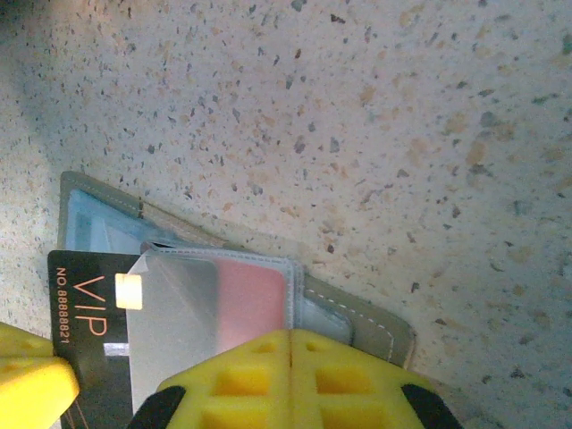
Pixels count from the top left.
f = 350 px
In a left-right mirrored copy of the photo, which side of the red card at pixel (255, 299) is the dark VIP card at pixel (85, 309) on, left or right? right
Would light from a torch held at the dark VIP card at pixel (85, 309) have to travel left or right across the picture to reach the red card at pixel (255, 299)? right
